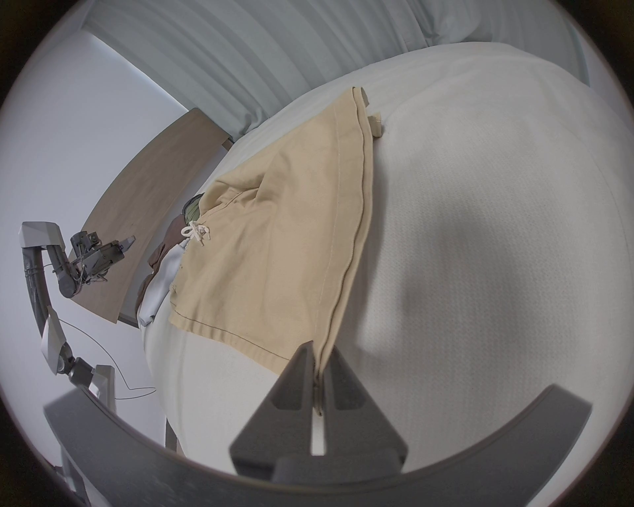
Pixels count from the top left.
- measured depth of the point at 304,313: 108 mm
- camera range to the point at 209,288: 185 mm
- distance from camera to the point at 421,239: 93 mm
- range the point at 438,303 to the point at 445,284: 11 mm
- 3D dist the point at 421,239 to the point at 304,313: 87 mm
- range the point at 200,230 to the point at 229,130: 1252 mm
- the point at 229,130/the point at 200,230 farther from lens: the point at 229,130
